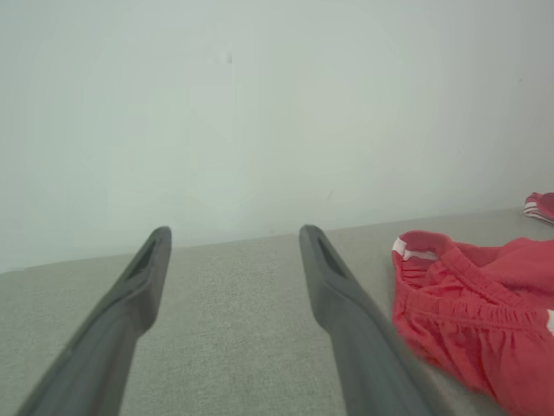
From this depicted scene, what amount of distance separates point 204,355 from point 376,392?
0.23 meters

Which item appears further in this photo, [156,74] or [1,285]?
[156,74]

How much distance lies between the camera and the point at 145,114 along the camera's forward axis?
50.3 centimetres

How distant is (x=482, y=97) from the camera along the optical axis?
65.2 centimetres

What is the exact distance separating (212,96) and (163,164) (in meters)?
0.14

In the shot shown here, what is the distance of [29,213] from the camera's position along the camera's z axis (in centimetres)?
50.1

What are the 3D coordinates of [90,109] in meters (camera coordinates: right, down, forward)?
(-0.300, -0.161, 0.478)

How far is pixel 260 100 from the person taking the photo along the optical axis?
1.792ft

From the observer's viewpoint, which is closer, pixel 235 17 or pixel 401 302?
pixel 401 302

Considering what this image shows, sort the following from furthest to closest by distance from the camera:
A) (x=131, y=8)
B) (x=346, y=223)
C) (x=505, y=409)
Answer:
(x=346, y=223), (x=131, y=8), (x=505, y=409)

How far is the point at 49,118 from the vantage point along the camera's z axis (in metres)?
0.46

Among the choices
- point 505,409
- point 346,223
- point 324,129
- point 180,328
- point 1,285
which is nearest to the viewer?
point 505,409

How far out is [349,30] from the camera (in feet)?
1.79

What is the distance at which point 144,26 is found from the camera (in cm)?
46.4

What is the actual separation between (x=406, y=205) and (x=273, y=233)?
28.5cm

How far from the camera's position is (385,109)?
2.001 feet

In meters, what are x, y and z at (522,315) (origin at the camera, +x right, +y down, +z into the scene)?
(0.166, 0.073, 0.226)

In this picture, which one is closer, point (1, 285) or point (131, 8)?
point (1, 285)

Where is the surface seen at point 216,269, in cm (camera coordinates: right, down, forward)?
(-7.3, 7.5, 37.2)

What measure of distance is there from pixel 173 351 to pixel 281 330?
98mm

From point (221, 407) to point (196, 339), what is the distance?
6.9 centimetres

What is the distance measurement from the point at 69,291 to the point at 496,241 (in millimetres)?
547

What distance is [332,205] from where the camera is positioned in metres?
0.65
